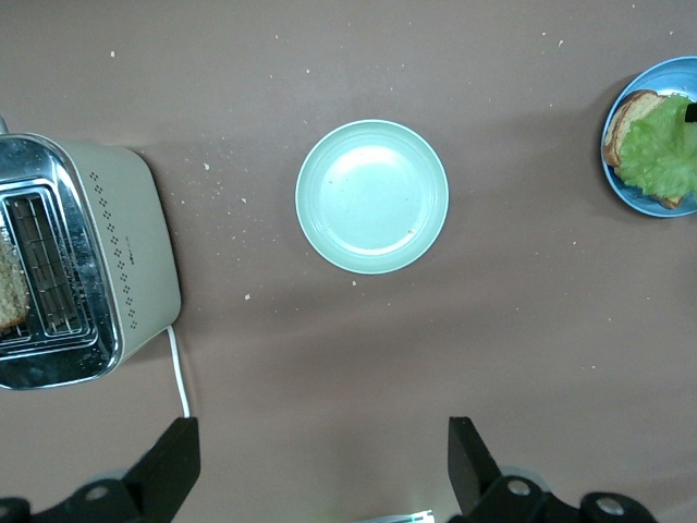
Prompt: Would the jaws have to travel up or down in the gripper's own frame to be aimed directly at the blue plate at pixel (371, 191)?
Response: up

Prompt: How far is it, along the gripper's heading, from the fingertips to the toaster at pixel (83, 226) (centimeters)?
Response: ~23.7 centimeters

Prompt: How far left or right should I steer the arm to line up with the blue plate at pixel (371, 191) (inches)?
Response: 1.4 inches right

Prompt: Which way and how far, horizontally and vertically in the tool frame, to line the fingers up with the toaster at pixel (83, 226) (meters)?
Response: 0.243 meters left, 0.079 meters up

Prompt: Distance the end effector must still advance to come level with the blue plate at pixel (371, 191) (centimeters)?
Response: ~41.0 centimeters

